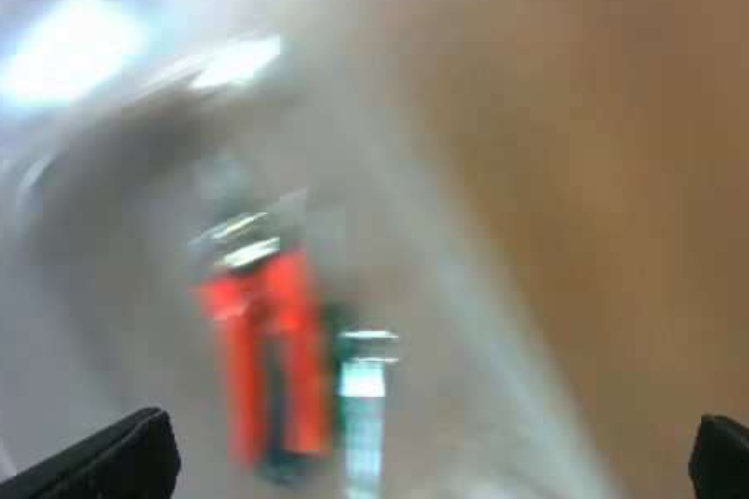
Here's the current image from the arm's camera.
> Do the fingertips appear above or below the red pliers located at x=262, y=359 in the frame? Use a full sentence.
The fingertips appear below the red pliers located at x=262, y=359 in the frame.
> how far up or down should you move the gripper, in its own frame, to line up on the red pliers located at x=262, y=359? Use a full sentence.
The up/down move of the end effector in its own frame that lines it up with the red pliers located at x=262, y=359 is 4.2 inches down.
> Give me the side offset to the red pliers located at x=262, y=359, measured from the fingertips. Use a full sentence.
Laterally, the red pliers located at x=262, y=359 lie away from the gripper tips by 3.7 inches to the left.
